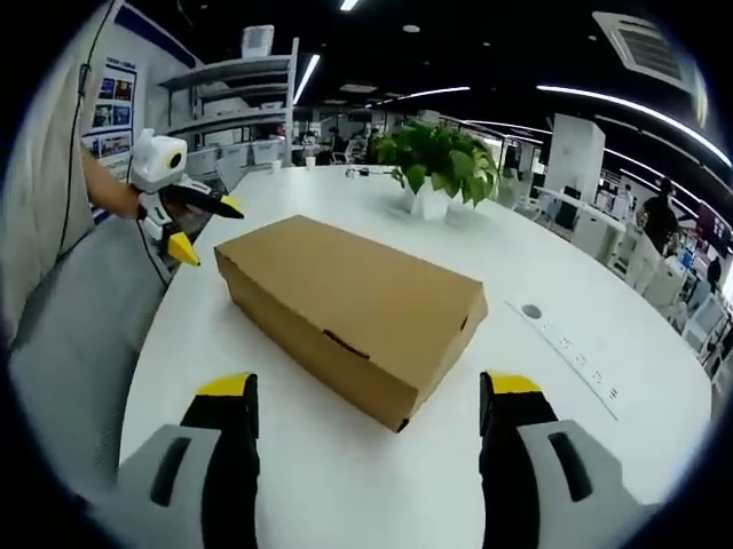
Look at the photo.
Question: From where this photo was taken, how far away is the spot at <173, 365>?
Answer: About 206 millimeters

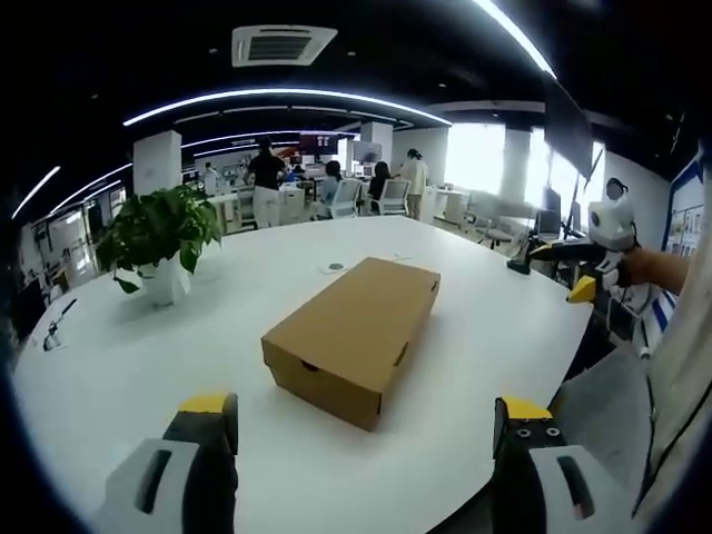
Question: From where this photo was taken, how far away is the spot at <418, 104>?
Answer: About 3759 millimeters

